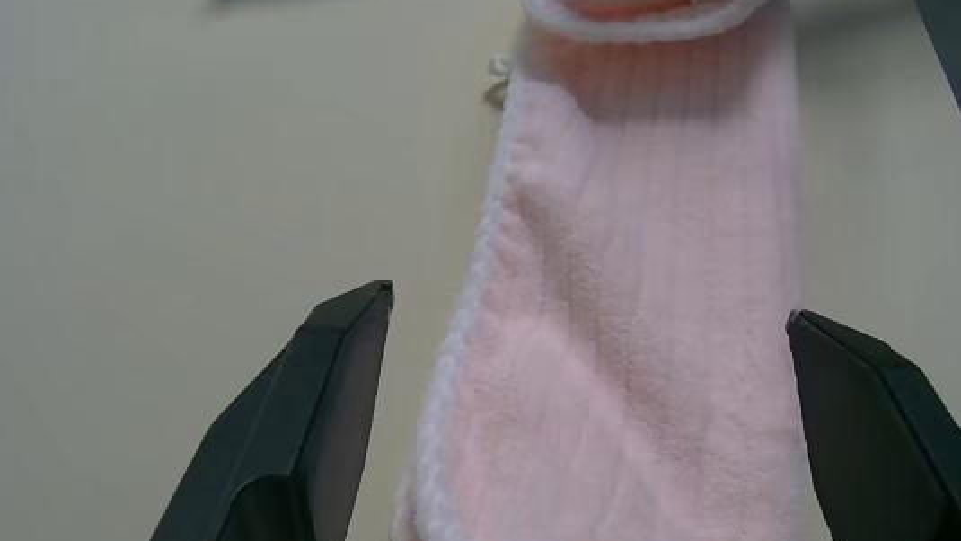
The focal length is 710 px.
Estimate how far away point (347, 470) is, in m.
0.100
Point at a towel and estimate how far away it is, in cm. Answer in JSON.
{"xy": [609, 459], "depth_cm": 19.7}
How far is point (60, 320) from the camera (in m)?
0.282
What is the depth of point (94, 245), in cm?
31.2
